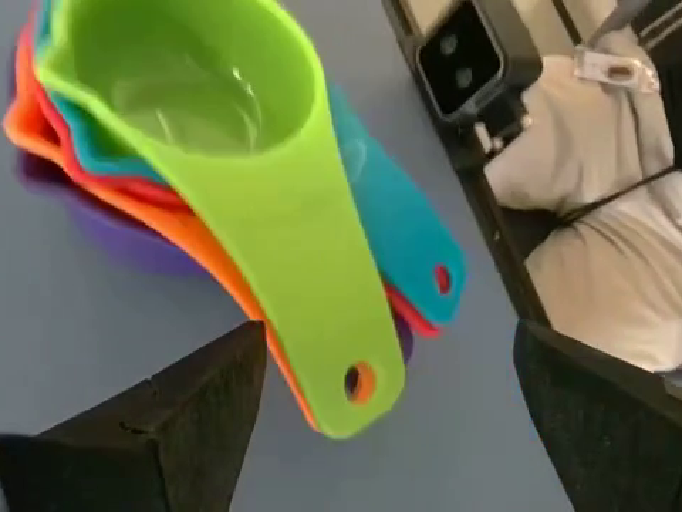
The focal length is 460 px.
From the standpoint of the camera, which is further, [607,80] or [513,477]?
[607,80]

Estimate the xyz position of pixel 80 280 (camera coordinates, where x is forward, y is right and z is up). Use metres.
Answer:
(0.156, -0.088, -0.008)

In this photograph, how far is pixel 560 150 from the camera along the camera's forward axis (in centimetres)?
61.4

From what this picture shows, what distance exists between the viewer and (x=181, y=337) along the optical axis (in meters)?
0.162

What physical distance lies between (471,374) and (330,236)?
0.121 m

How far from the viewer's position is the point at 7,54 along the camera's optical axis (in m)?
0.170

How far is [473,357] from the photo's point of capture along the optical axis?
0.202m

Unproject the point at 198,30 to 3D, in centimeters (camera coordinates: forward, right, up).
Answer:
(11.7, -3.6, 5.7)

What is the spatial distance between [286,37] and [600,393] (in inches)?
4.03

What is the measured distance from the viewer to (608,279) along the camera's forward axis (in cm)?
56.5

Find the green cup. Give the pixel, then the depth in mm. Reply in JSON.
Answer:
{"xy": [225, 135], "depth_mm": 124}

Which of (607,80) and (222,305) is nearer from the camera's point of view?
(222,305)

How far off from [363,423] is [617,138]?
66.5 cm

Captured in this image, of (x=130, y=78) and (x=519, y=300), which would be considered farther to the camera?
(x=519, y=300)

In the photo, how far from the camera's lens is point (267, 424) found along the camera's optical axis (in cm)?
16.3

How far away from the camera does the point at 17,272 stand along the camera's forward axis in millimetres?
150

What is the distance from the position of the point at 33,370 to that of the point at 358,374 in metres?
0.103

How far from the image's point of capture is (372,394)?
12.0 centimetres
